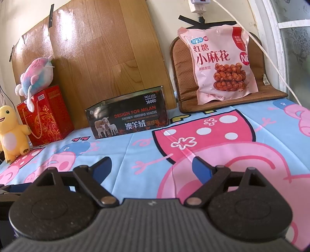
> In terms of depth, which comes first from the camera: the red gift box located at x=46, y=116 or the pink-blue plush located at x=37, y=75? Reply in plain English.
Looks like the pink-blue plush.
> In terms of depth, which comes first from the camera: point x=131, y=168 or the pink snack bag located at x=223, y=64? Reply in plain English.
Looks like point x=131, y=168.
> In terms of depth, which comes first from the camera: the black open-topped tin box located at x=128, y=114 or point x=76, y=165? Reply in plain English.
Looks like point x=76, y=165.
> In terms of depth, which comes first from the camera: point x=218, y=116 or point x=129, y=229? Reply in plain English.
Looks like point x=129, y=229.
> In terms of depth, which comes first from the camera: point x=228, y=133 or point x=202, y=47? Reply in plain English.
Looks like point x=228, y=133.
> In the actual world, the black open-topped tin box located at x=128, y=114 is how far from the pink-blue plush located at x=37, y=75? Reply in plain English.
Best guess: 35.9 centimeters.
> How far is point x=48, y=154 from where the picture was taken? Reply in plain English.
Depth: 33.4 centimeters.
